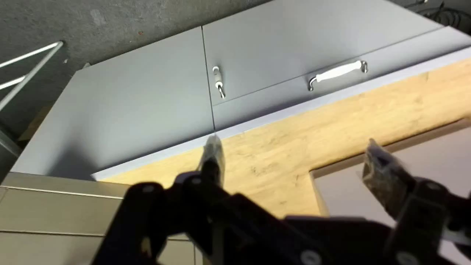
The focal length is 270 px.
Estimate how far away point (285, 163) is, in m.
0.680
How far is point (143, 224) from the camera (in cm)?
8.8
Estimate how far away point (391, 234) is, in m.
0.079
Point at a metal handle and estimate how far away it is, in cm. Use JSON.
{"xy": [339, 71], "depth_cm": 61.3}
